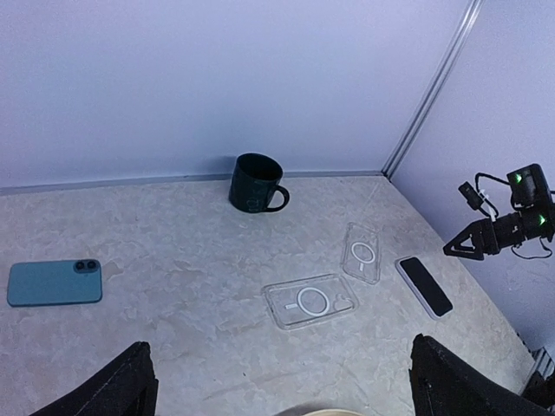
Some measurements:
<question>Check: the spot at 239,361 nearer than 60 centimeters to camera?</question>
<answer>Yes.</answer>
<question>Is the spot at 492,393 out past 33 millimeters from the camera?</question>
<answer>Yes.</answer>
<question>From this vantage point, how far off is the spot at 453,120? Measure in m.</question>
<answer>0.758 meters.</answer>
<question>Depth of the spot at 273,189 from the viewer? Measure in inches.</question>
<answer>22.2 inches.</answer>
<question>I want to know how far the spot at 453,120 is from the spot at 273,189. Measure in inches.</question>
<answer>23.3 inches.</answer>
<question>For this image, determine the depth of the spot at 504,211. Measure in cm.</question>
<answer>64.8 centimeters.</answer>
